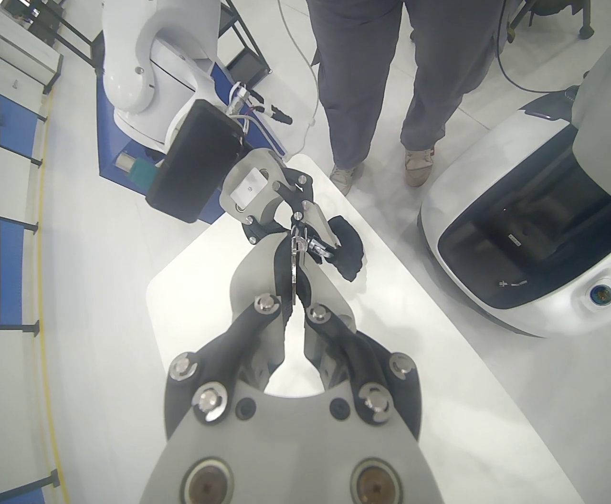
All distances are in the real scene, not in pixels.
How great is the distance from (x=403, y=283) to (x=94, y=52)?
74.70 inches

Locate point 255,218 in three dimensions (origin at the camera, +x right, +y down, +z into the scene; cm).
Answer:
(-4.1, -3.3, 22.6)

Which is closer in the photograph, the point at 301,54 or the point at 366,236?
the point at 366,236

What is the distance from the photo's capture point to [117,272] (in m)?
1.809

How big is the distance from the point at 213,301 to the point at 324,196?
35.6 centimetres

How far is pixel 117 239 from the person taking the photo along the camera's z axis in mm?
1899

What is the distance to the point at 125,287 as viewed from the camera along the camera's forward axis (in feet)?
5.634

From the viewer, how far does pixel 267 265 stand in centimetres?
11.0

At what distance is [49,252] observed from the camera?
2.504 m

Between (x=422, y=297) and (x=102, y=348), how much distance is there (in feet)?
7.538

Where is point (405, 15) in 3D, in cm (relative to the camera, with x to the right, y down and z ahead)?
(64.6, -141.0, 124.2)

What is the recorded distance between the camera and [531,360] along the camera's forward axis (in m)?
0.737

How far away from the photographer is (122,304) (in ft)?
5.554

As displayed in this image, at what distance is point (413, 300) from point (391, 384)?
0.350 m

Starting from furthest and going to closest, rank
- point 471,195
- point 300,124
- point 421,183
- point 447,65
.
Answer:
point 300,124, point 421,183, point 471,195, point 447,65

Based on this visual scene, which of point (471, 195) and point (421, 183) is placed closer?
point (471, 195)

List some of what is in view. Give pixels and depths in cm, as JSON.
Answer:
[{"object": "key", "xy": [293, 281], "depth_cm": 12.0}]

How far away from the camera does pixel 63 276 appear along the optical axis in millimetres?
2214
